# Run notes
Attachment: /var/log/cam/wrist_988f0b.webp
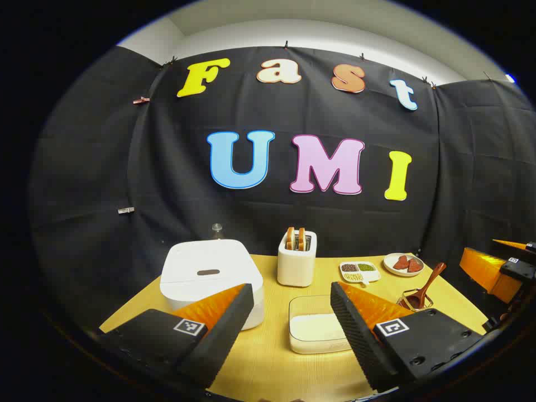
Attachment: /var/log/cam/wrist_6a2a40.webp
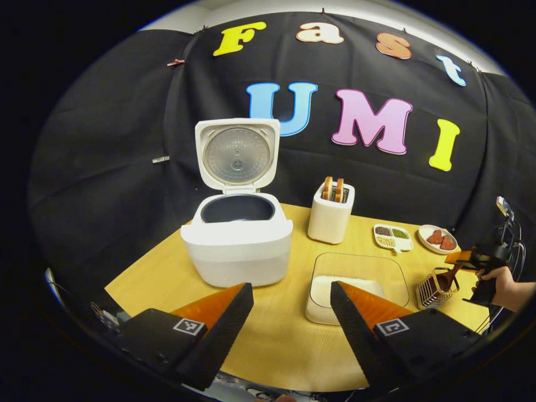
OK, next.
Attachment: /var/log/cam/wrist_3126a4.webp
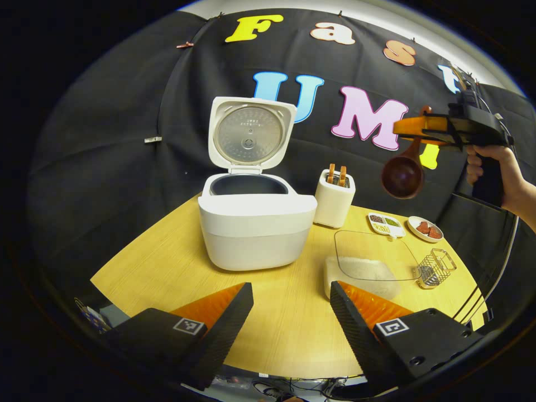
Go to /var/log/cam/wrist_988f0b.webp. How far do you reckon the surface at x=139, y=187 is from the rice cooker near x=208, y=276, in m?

0.773

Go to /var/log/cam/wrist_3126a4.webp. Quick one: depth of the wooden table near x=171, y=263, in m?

0.354

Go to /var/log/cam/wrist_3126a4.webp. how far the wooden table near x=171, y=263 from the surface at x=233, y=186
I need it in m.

0.286

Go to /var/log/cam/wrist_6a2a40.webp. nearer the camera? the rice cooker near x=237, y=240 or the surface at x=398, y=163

rice cooker near x=237, y=240

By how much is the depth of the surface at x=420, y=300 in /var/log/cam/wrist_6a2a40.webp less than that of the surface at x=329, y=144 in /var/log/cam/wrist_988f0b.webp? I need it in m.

0.482

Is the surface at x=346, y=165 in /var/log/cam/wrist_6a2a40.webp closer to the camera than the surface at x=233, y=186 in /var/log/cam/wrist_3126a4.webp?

No

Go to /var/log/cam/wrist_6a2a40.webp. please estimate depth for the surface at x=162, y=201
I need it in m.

0.913

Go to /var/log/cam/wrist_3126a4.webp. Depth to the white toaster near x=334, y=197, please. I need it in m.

0.512

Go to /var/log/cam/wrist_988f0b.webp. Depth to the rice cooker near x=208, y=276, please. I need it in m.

0.335

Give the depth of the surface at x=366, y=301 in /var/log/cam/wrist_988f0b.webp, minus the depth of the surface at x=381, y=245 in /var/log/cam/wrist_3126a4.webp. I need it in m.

-0.383

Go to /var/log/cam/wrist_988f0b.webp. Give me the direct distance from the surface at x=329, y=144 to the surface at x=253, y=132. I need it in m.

0.354

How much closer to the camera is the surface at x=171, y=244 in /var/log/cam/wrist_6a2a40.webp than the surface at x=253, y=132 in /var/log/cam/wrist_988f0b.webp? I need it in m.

0.242

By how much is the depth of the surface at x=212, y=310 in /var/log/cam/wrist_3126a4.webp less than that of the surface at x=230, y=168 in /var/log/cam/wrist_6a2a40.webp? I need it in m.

0.417

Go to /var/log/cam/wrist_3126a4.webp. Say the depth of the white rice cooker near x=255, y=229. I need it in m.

0.294

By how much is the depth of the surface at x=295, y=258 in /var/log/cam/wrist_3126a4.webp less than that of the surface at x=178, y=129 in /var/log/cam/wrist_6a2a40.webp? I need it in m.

0.436

